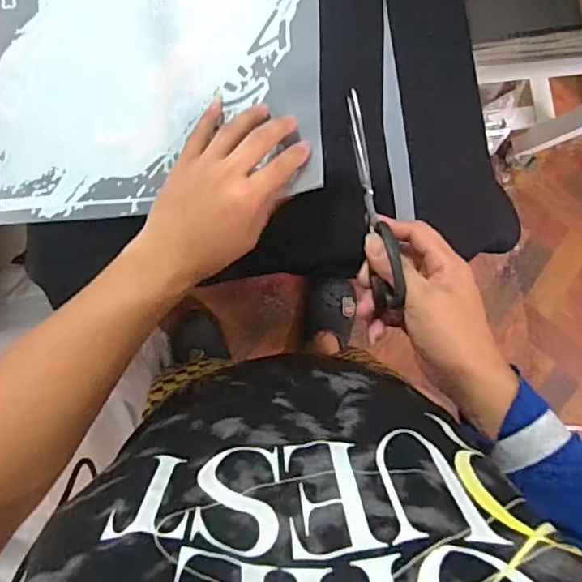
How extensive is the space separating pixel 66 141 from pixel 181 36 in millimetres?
140

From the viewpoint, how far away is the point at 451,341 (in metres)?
0.41

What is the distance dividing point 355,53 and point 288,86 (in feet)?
0.23

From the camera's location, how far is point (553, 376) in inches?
59.77

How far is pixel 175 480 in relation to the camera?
0.33 meters

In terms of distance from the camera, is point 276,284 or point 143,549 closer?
point 143,549

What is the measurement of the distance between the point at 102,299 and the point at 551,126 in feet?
3.80

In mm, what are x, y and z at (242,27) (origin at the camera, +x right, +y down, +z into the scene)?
(-43, -239, 473)

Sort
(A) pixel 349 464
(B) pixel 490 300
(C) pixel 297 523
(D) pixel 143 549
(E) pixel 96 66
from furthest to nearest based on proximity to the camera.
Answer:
(B) pixel 490 300 > (E) pixel 96 66 > (A) pixel 349 464 > (C) pixel 297 523 > (D) pixel 143 549

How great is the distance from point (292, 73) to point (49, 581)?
403mm

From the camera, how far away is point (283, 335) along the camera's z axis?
4.785 ft

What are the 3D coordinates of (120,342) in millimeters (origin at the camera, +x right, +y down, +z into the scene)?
(-121, 34, 400)

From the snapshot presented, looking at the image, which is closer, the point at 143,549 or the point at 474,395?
the point at 143,549

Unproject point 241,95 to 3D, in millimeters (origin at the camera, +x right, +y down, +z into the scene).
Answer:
(-44, -176, 478)

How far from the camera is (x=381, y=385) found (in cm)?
44.2

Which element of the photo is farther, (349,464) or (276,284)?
(276,284)

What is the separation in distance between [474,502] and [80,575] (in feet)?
0.62

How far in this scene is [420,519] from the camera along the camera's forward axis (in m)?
0.29

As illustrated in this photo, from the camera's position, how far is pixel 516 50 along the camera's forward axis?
1.994 feet

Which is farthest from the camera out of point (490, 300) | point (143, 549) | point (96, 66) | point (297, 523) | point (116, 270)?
point (490, 300)

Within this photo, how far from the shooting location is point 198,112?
47.5 cm

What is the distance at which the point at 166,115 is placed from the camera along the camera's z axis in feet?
1.55

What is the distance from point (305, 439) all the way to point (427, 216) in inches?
9.18
